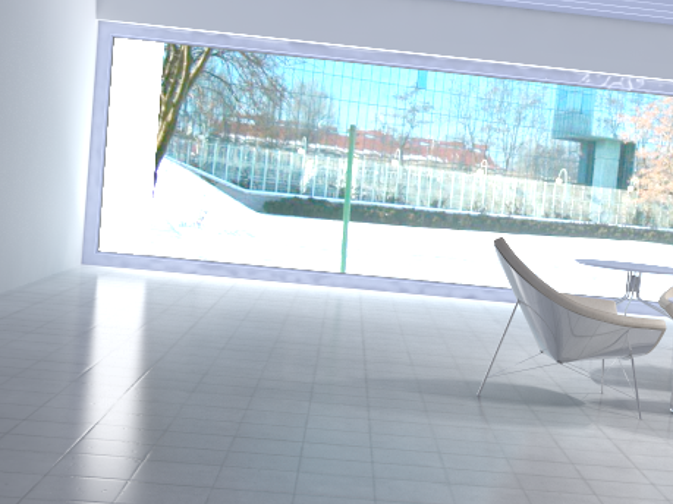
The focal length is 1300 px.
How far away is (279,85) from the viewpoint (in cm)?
1255

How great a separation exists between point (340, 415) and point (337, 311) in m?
3.85

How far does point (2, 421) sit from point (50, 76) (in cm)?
507

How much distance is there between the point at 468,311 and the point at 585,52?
2485mm

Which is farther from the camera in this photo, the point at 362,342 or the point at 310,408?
the point at 362,342

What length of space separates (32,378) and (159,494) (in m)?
1.88

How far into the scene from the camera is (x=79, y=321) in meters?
7.50

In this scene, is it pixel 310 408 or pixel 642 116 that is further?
pixel 642 116

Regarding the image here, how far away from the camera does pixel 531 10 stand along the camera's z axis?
10.7 meters

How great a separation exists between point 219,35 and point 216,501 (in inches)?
296

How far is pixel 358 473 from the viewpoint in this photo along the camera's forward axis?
433 cm

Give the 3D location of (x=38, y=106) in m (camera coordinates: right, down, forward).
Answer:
(-2.01, -0.99, 9.10)

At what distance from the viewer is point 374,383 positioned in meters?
6.22

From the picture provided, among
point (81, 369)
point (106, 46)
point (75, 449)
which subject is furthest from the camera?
point (106, 46)

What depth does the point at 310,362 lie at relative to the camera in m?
6.69

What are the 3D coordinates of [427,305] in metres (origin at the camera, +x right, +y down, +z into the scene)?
(0.71, 0.42, 10.15)

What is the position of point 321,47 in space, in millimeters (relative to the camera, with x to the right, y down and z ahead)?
(-114, -1691, 10892)

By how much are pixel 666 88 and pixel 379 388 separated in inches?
230

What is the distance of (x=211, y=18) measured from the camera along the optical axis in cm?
1075

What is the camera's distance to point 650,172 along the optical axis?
12.6 metres

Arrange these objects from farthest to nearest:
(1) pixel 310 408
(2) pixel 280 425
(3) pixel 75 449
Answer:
(1) pixel 310 408, (2) pixel 280 425, (3) pixel 75 449

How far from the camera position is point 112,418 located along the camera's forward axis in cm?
491

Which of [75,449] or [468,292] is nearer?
[75,449]
